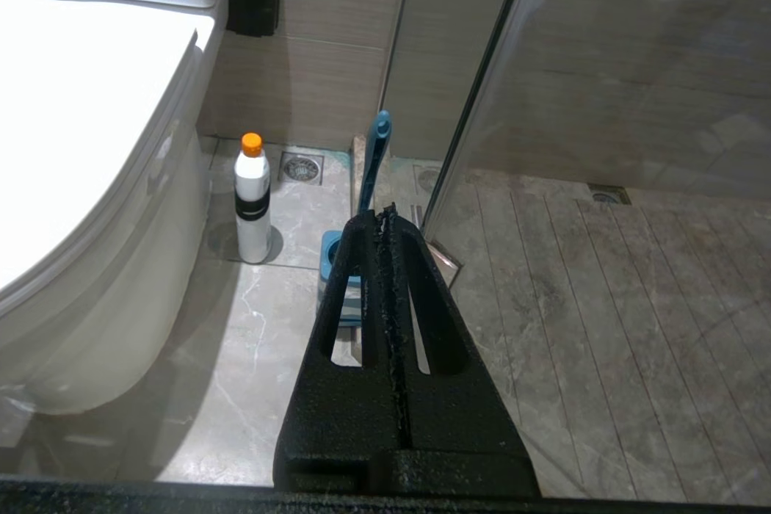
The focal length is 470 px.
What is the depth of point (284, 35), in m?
0.838
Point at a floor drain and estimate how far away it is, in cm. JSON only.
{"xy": [301, 167], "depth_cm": 98.7}
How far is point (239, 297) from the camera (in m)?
0.795
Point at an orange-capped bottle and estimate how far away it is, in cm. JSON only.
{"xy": [252, 198], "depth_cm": 72.4}
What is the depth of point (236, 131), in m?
0.998
